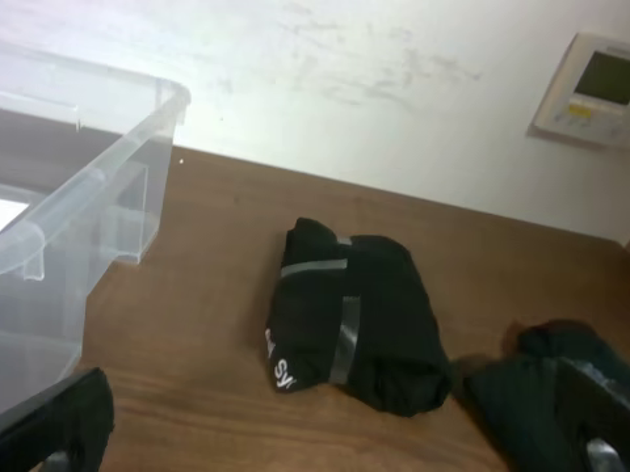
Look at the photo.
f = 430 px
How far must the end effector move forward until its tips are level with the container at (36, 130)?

32.4 cm

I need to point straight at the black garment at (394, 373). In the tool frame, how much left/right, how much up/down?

5.3 cm right, 13.2 cm down

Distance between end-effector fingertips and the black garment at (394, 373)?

20.7 cm

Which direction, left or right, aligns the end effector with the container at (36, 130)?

left

